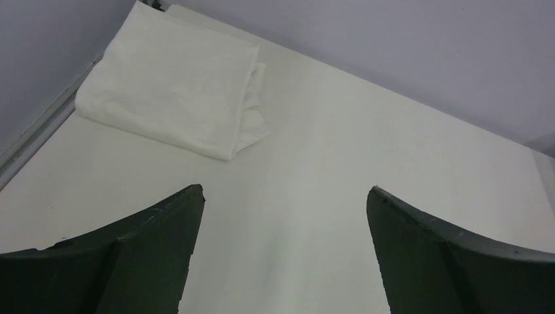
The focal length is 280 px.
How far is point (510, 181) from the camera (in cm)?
55.8
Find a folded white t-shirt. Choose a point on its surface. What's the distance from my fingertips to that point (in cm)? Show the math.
Where the fingertips would meet: at (282, 193), depth ≈ 14.9 cm
Folded white t-shirt: at (173, 91), depth ≈ 41.4 cm
Forward = object depth − fingertip depth = 41.4 − 14.9 = 26.5 cm
Right of the fingertips ≈ -15.9 cm
Down from the fingertips ≈ -11.5 cm
Distance = √(forward² + right² + down²) = √(26.5² + (-15.9)² + (-11.5)²) = 33.0 cm
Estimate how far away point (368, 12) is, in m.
0.50
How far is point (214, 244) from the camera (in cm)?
34.2
